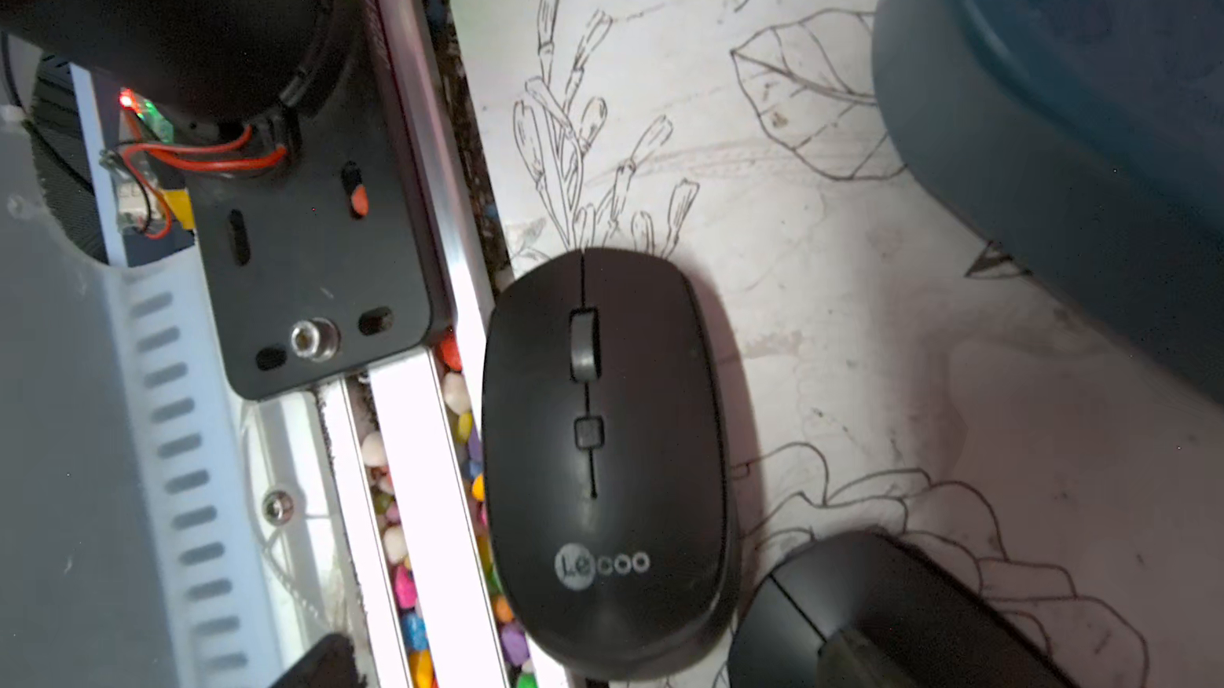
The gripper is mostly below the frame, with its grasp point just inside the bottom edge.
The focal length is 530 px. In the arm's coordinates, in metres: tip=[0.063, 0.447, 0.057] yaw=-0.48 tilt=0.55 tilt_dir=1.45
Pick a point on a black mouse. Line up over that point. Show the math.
Black mouse: at (609, 488)
Going straight down, the gripper lands at: (606, 630)
Gap right in the image ≈ 0.000 m
Gap up in the image ≈ 0.027 m
Image right, in the arm's axes = (cos(yaw), sin(yaw)) = (cos(-0.48), sin(-0.48)) = (0.887, -0.462)
Image up, in the arm's axes = (-sin(yaw), cos(yaw)) = (0.462, 0.887)
Move = gap right * image right + gap up * image up = 0.000 * (0.887, -0.462) + 0.027 * (0.462, 0.887) = (0.012, 0.024) m
Goal = tip + move = (0.063, 0.447) + (0.012, 0.024) = (0.075, 0.471) m
Distance to move = sqrt(0.012^2 + 0.024^2) = 0.027 m
Lined up already (within 0.02 m)? 0.027 >= 0.02, so no
